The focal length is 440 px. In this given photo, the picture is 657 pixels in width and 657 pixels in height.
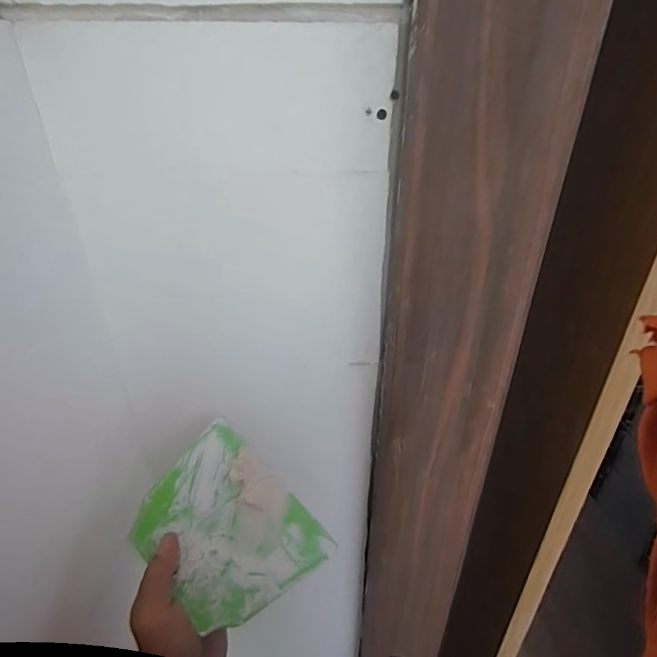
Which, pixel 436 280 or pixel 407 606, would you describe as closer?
pixel 436 280

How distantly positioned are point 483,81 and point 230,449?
390mm

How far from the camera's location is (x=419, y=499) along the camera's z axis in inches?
22.62

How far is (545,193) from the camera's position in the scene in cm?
40.2

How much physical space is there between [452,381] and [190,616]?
32.5cm

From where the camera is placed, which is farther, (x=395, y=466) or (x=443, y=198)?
(x=395, y=466)

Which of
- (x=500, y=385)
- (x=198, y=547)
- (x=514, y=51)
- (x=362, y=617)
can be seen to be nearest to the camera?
(x=514, y=51)

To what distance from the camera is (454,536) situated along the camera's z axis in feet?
2.174

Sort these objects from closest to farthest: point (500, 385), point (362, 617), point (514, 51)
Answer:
point (514, 51) < point (500, 385) < point (362, 617)

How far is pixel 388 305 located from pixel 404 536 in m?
0.346

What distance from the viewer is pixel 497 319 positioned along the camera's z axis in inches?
18.23

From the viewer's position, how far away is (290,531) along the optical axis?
40.6cm

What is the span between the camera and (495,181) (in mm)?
379

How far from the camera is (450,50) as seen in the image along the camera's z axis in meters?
0.307

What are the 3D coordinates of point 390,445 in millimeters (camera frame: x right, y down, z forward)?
(71, 132, 499)

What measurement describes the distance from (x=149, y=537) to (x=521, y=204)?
44.6 centimetres

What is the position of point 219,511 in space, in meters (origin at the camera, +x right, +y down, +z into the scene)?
(-0.101, 0.169, 0.406)

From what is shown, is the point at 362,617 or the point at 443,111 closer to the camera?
the point at 443,111

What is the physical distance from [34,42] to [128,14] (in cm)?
7.1

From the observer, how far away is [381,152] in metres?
0.369

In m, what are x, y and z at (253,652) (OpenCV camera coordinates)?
(-0.113, 0.488, 0.664)

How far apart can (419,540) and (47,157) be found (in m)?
0.626

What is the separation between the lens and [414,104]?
33.1cm
